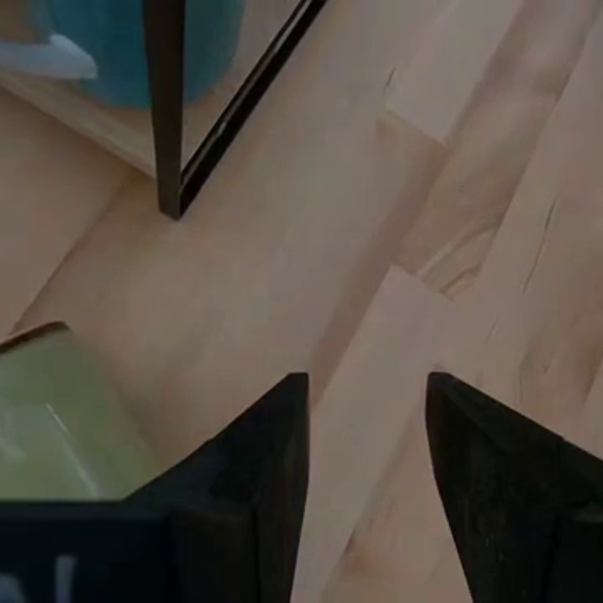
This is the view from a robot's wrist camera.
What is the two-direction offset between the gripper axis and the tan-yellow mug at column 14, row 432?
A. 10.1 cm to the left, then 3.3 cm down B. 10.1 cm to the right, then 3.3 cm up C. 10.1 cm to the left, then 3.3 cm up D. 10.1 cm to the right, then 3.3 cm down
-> A
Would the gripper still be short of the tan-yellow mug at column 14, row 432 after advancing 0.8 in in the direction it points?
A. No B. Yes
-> B
